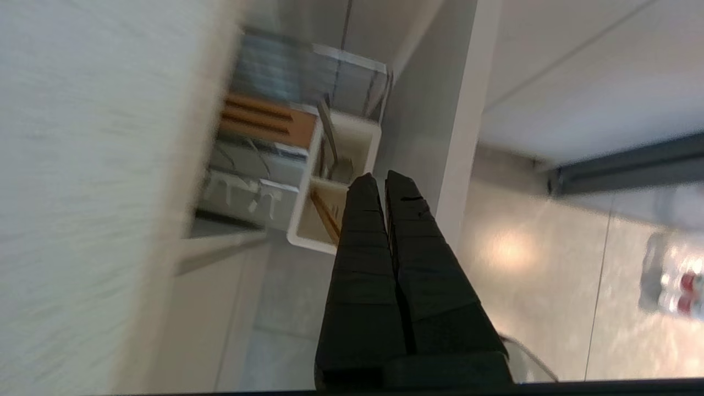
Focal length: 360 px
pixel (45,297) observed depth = 5.7 inches
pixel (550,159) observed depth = 35.3 inches
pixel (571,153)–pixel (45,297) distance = 37.8 inches
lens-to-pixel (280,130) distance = 17.2 inches
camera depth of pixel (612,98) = 22.0 inches
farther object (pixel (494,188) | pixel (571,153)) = pixel (494,188)
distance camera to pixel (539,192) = 39.8 inches
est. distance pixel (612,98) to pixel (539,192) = 19.2 inches
